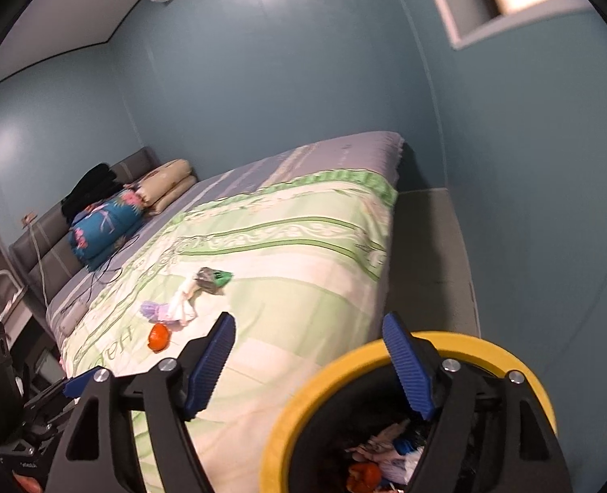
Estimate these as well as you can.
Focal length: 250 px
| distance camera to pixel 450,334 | 21.0 centimetres |
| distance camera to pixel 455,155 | 97.3 centimetres |
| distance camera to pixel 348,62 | 120.0 centimetres |
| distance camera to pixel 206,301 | 47.8 centimetres |
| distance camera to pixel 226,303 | 44.1 centimetres |
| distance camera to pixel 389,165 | 99.6 centimetres |
